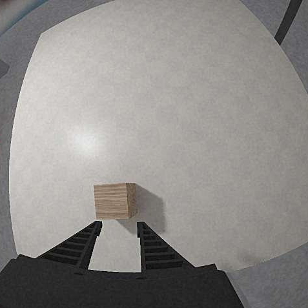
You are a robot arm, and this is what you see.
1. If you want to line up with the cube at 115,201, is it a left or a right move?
My answer: left.
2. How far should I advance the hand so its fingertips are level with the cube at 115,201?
Approximately 0.080 m.
